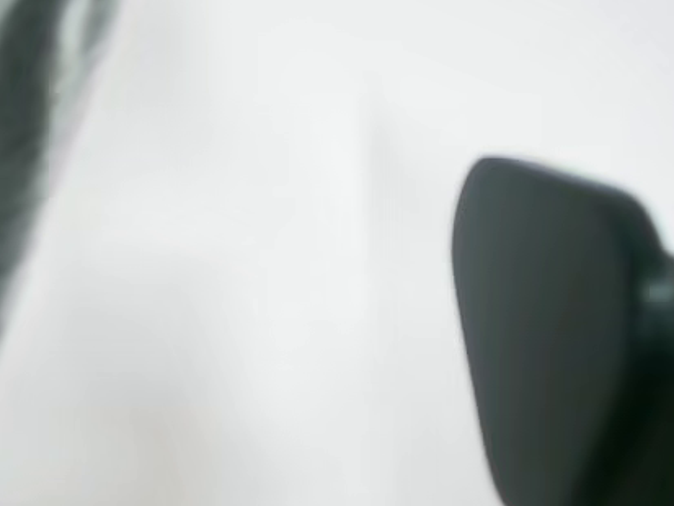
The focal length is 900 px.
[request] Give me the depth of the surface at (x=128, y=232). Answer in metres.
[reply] 0.155
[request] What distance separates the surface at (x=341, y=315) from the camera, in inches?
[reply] 6.5
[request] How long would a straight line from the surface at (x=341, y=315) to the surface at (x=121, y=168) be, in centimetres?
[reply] 4.8
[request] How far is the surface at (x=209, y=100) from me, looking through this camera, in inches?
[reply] 6.4
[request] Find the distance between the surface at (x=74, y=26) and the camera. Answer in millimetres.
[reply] 143
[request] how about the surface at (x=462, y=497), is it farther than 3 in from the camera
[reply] Yes.
